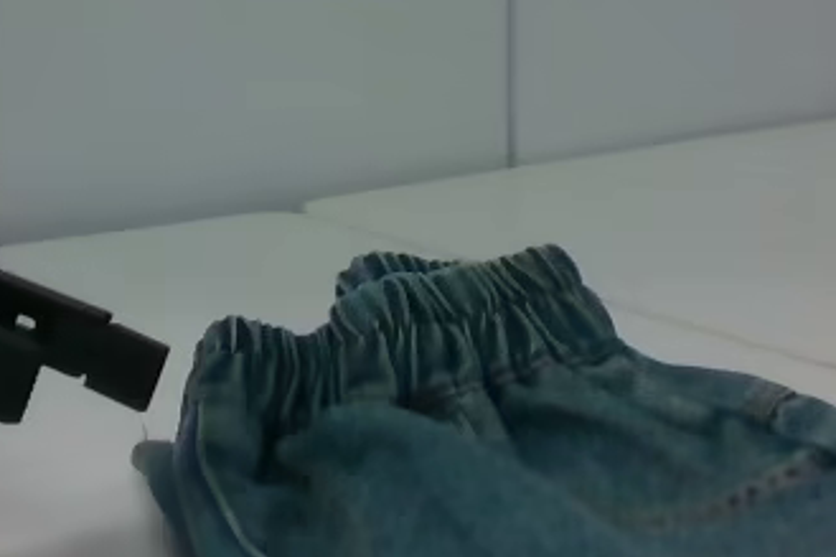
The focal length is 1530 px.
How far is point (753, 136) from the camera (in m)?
1.174
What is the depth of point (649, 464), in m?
0.487
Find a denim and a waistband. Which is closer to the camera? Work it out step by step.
Denim: pixel (672, 545), depth ≈ 44.1 cm
Waistband: pixel (418, 329), depth ≈ 49.6 cm
Comparison: 44.1 < 49.6
Closer: denim
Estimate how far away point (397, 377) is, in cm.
49.1
